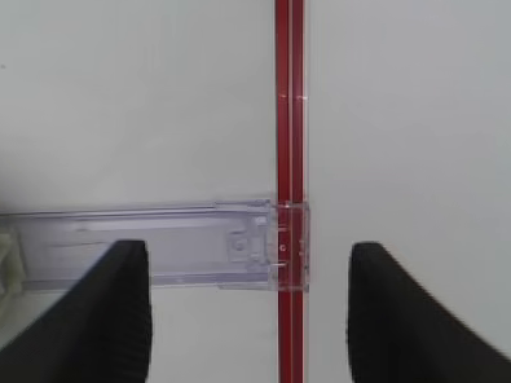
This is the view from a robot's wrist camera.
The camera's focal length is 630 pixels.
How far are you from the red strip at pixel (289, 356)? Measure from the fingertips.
3.8 cm
